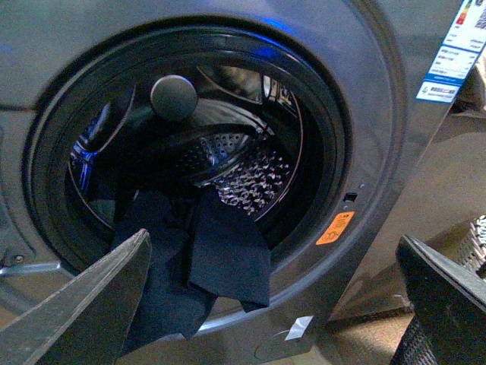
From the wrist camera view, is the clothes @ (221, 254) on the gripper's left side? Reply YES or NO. YES.
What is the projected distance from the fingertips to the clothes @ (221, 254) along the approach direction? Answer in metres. Approx. 0.248 metres.
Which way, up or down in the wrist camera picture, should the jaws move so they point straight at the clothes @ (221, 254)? Down.
